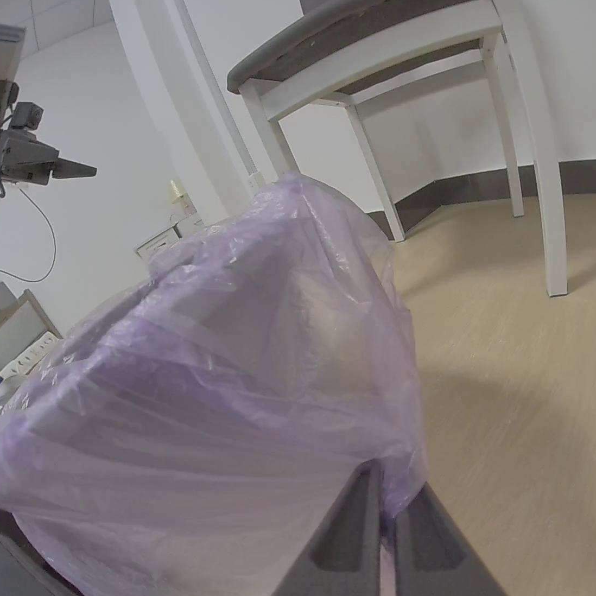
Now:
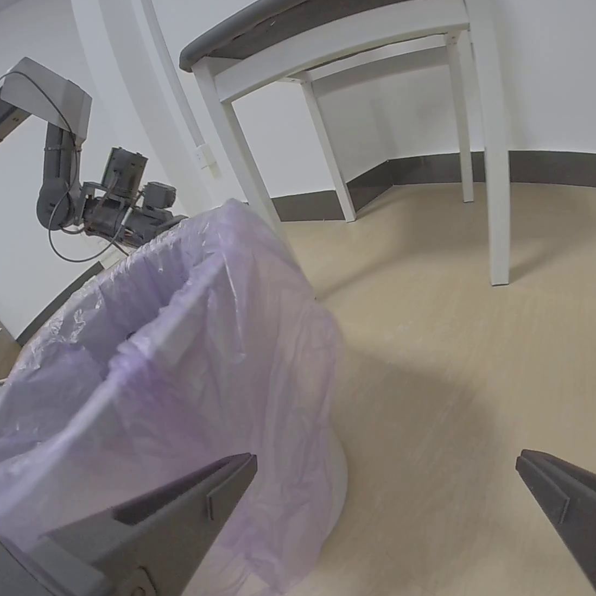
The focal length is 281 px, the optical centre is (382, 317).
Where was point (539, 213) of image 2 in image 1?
[593, 222]
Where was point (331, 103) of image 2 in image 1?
[376, 125]
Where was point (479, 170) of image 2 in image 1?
[528, 183]
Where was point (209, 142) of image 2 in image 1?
[260, 170]
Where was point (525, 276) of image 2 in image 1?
[583, 286]
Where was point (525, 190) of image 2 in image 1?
[578, 201]
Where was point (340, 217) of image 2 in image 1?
[389, 237]
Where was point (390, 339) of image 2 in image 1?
[442, 354]
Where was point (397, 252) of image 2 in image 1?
[447, 268]
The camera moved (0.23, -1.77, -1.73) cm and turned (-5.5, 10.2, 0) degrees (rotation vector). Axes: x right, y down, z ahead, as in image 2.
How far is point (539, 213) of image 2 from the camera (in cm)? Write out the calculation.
Match in image 1: (593, 222)
Lens distortion: too large to triangulate
Estimated depth ~ 56.2 cm
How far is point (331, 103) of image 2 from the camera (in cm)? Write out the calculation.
Match in image 1: (376, 125)
Lens distortion: too large to triangulate
Estimated depth ~ 63.0 cm
